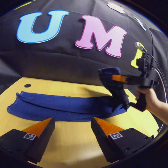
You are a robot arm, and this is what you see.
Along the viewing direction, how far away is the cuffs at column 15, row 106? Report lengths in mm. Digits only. 241
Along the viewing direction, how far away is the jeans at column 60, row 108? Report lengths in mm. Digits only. 334
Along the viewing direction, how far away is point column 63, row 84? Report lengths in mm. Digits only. 568
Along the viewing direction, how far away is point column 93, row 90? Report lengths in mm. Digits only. 588
